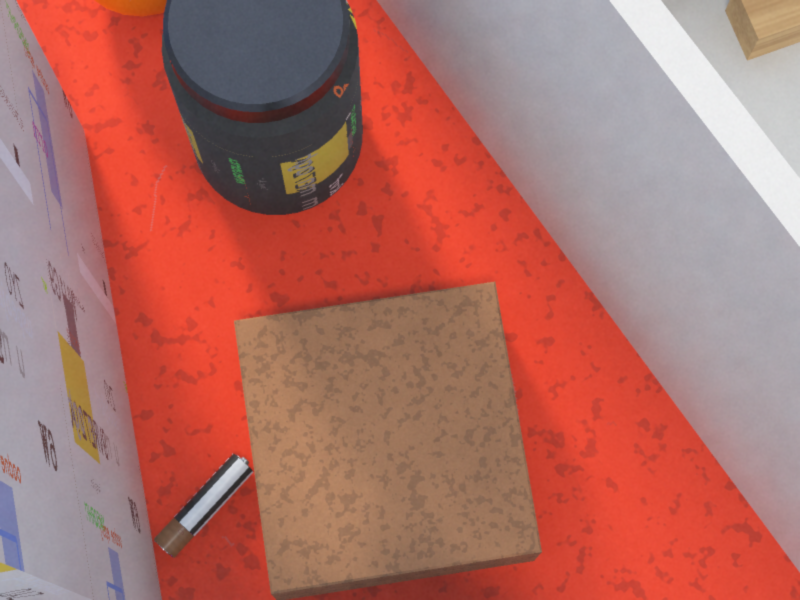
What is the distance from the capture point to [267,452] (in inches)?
24.80

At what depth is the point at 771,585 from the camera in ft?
2.15

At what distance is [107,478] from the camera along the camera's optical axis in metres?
0.57

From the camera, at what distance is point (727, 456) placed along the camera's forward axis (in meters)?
0.65

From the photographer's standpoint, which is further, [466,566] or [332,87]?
[466,566]

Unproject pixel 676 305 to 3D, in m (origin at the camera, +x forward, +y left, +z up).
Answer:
(0.592, -0.094, -0.002)

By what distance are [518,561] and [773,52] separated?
0.23 m

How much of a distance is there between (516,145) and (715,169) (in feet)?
0.59

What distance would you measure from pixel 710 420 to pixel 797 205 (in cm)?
19.3

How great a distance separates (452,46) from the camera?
25.57 inches

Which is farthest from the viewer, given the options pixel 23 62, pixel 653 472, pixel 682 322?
pixel 653 472

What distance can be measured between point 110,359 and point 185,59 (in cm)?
12.3

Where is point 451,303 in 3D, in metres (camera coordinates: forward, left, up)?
(0.643, -0.019, -0.001)

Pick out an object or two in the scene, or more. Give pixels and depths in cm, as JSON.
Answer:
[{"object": "battery", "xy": [203, 505], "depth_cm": 65.2}]

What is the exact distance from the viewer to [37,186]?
538 millimetres

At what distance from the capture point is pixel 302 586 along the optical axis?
619mm

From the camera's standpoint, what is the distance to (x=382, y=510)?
62.5 centimetres
